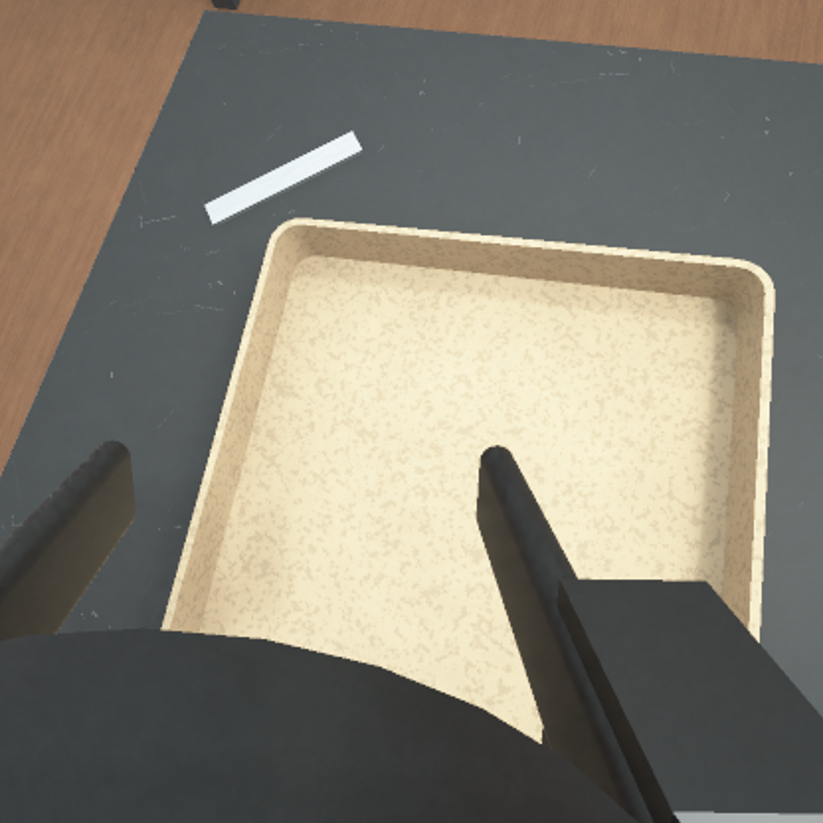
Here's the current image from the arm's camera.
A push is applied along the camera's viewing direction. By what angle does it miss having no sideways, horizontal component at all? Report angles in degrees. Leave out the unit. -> 16
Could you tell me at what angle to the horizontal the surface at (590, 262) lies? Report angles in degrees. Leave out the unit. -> 89
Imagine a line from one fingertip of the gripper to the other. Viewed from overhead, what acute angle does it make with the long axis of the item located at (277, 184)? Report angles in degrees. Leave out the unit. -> 25
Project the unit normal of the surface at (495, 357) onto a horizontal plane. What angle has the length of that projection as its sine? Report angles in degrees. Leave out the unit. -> 0
